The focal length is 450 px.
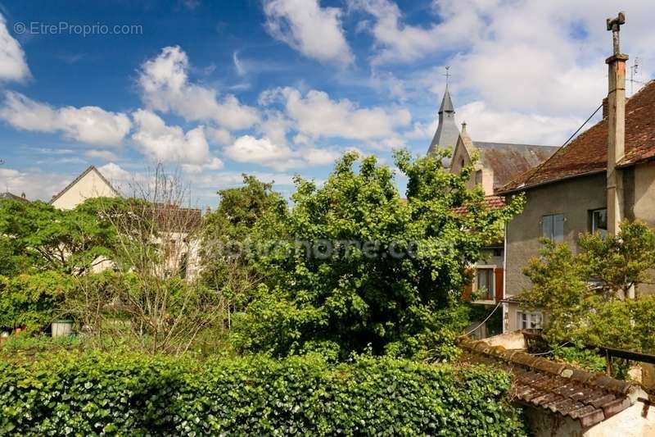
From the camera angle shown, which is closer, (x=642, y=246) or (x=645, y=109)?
(x=642, y=246)

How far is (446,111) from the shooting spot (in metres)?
53.0

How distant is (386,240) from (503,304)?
32.3 ft

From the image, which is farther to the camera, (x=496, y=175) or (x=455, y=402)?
(x=496, y=175)

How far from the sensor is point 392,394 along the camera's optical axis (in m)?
7.56

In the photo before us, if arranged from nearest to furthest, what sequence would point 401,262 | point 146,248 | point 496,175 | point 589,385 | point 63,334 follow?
1. point 589,385
2. point 401,262
3. point 146,248
4. point 63,334
5. point 496,175

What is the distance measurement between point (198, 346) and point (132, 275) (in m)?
4.68

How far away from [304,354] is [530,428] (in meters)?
4.22

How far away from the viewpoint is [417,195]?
32.8 feet

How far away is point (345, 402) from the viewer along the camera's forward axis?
24.5ft

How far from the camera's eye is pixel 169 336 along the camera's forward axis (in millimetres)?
11594

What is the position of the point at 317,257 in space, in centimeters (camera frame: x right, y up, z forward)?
(-21, -82, 949)

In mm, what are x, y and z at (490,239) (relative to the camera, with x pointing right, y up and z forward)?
(3484, -456, 9734)

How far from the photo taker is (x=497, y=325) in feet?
57.8

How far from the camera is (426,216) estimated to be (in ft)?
30.5

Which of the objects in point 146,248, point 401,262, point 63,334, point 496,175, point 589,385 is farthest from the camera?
point 496,175

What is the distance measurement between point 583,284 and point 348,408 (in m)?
5.73

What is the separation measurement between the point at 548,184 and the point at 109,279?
15997 millimetres

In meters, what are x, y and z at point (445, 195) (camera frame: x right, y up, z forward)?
(2.57, 0.50, 9.88)

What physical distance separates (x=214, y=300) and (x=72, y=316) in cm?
736

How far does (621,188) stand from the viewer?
12102 mm

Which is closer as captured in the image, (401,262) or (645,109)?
(401,262)

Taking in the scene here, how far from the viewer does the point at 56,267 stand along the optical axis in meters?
24.5
